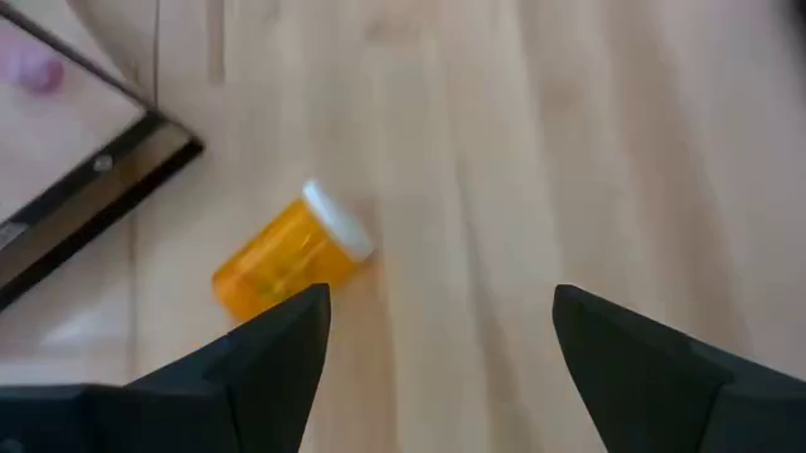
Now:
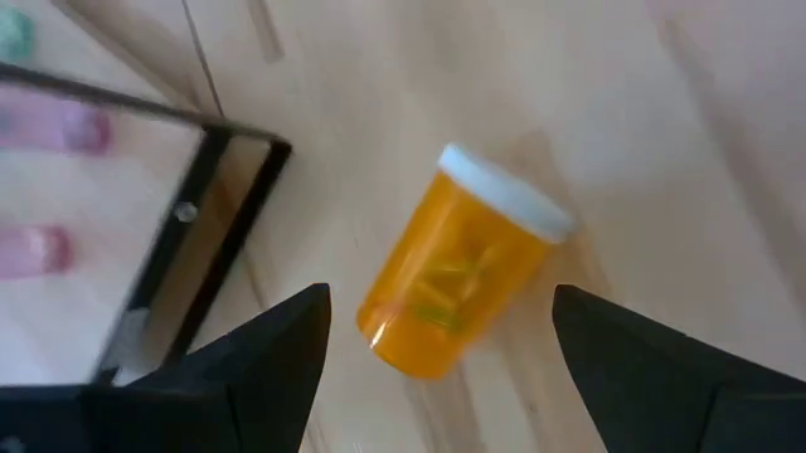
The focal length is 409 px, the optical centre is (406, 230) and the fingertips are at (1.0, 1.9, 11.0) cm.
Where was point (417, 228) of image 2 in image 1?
[275, 228]
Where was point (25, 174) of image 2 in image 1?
out of view
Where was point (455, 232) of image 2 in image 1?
[296, 236]
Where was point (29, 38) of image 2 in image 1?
out of view
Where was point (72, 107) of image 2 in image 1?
[38, 49]
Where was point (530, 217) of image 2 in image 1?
[346, 239]
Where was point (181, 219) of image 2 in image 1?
[95, 168]
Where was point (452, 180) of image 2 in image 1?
[305, 205]
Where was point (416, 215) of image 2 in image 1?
[276, 219]
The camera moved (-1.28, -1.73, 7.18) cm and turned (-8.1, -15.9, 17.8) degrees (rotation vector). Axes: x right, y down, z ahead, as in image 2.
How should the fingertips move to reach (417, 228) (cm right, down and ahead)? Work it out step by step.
Match in image 1: (275, 228)
Lens distortion: small
Without the rotation = (275, 228) rotated by (8.1, 15.9, -17.8) degrees = (387, 193)
Shift in y = 193 - 228 = -35 px
Pixels from centre = 193 - 230 = -37 px
Depth = (focal length × move down - pixels from centre × move ahead) / shift = (409 × (-1.73) - (-37) × 7.18) / (-35) = (-707.57 - (-265.66)) / (-35) = -441.91 / (-35) = 12.6 cm
Right of the camera = (x - centre x) × depth / focal length = (417 - 406) × 12.6 / 409 = 0.3 cm
Down from the camera = (y - centre y) × depth / focal length = (228 - 230) × 12.6 / 409 = -0.1 cm
From the fingertips = (right, down, depth) - fingertips = (0.3, -0.1, 12.6) - (1.0, 1.9, 11.0) = (-0.7, -2.0, 1.6) cm
If I closed now, would that point be between the fingertips? no
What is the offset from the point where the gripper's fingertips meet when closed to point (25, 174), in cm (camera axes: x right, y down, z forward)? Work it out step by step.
Match in image 1: out of view, so can't triangulate
Depth ≈ 19.0 cm
Right of the camera ≈ -17.9 cm
Down from the camera ≈ -2.6 cm
From the fingertips = (right, down, depth) - fingertips = (-17.9, -2.6, 19.0) - (1.0, 1.9, 11.0) = (-18.9, -4.5, 8.0) cm
If I closed now, would that point be between the fingertips? no
